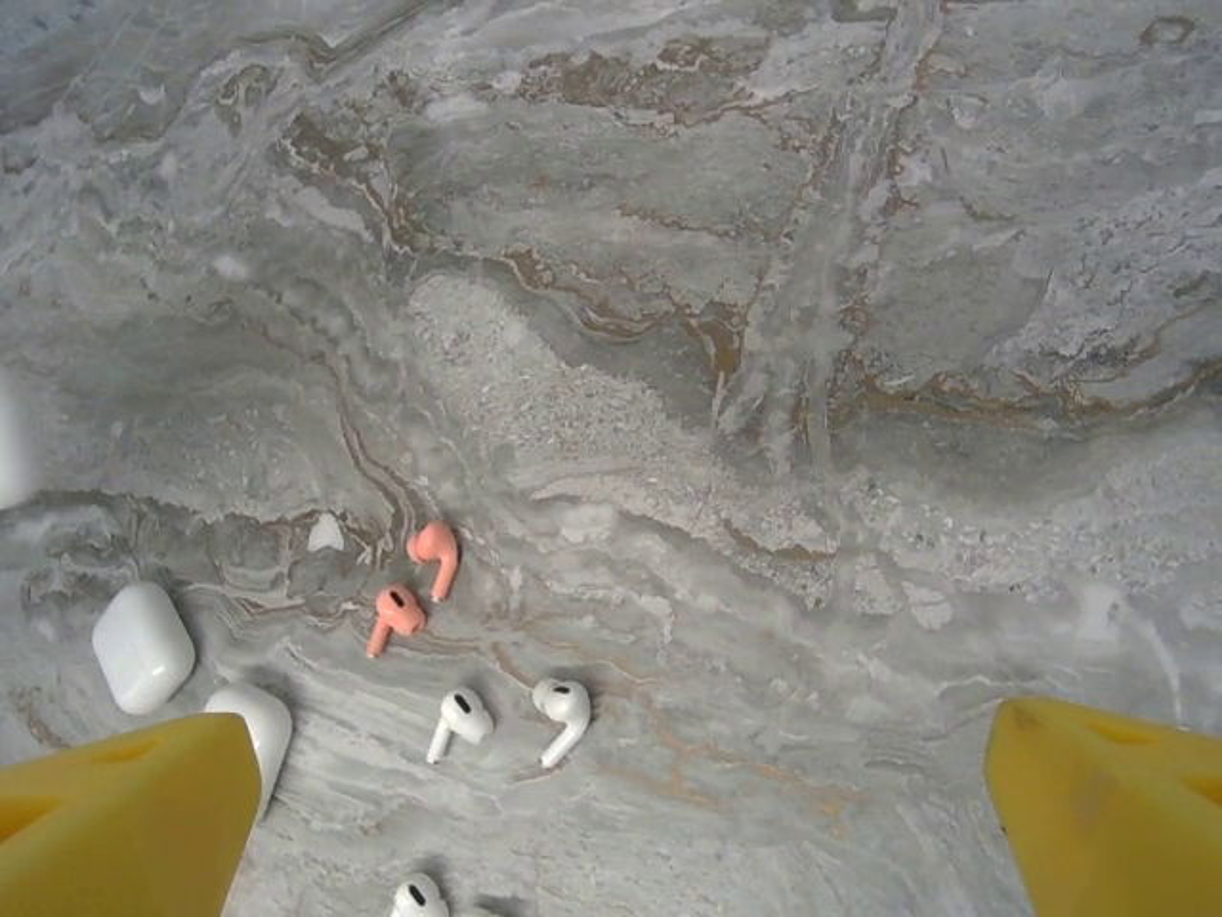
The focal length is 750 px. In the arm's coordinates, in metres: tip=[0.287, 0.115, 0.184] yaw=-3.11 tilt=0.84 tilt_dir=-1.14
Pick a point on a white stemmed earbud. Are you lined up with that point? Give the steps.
White stemmed earbud: pixel (422, 889)
Where the gripper would land if it went straight down: (830, 708)
Gap right in the picture: about -0.151 m
Gap up in the picture: about -0.063 m
Picture right, in the arm's axes = (cos(yaw), sin(yaw)) = (cos(-3.11), sin(-3.11)) = (-1.000, -0.032)
Picture up, in the arm's axes = (-sin(yaw), cos(yaw)) = (0.032, -1.000)
Move = gap right * picture right + gap up * picture up = -0.151 * (-1.000, -0.032) + (-0.063) * (0.032, -1.000) = (0.149, 0.068) m
New position = tip + move = (0.287, 0.115) + (0.149, 0.068) = (0.436, 0.183) m
Distance to move = sqrt(0.149^2 + 0.068^2) = 0.164 m
Lined up (within 0.02 m)? 0.164 >= 0.02, so no
